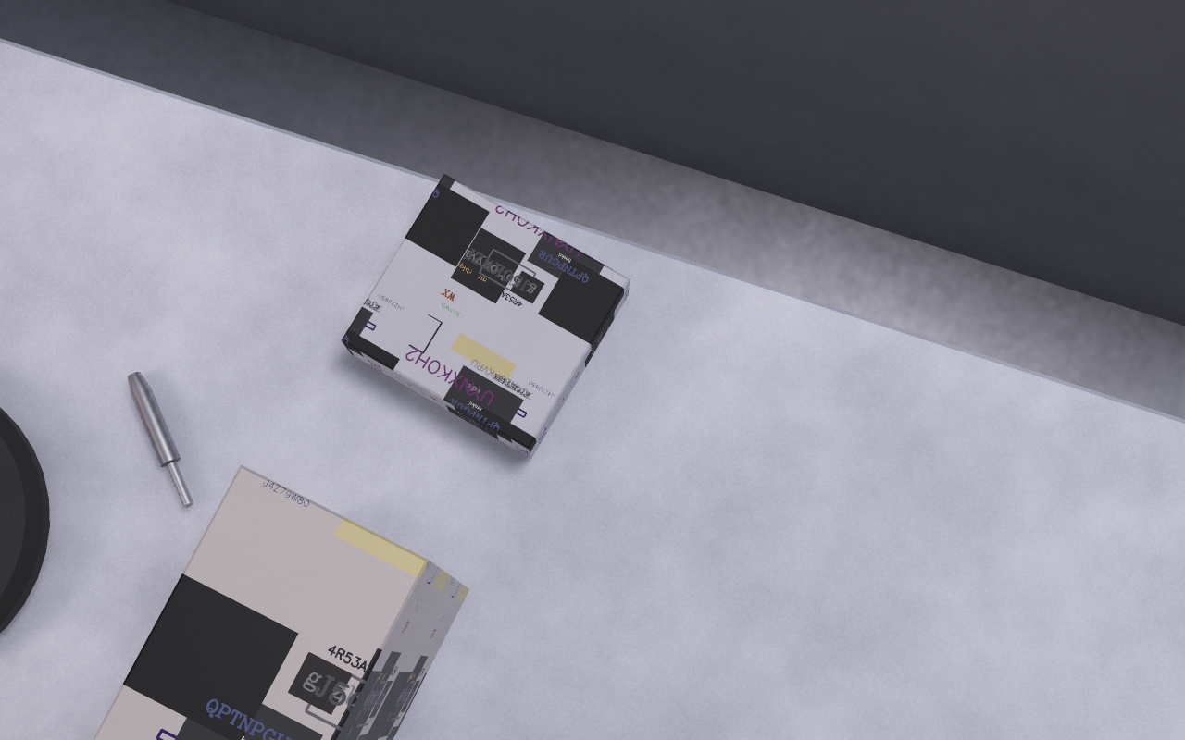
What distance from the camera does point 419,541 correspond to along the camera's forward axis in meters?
0.667

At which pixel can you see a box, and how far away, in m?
(487,315), 0.652 m

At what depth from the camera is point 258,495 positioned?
502 mm

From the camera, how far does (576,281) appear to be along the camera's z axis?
0.654 metres

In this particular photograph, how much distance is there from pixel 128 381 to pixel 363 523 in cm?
10.4

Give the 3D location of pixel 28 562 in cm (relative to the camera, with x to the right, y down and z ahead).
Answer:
(-20.5, 7.0, 65.0)

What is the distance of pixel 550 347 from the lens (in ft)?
2.131

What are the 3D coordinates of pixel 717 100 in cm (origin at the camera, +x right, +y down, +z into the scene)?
(9.0, -19.4, 128.5)

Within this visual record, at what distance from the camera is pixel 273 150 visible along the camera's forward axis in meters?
0.693

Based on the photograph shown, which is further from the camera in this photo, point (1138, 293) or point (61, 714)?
point (1138, 293)

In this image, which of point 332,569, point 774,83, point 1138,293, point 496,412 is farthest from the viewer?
point 1138,293

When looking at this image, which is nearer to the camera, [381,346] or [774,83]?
[381,346]

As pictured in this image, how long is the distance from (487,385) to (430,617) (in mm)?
104

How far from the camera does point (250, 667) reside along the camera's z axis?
49.3 cm

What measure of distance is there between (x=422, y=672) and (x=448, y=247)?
15.5 cm

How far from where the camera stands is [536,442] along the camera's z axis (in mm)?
657

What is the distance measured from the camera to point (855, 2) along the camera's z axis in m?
1.043

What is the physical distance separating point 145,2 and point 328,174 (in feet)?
2.876
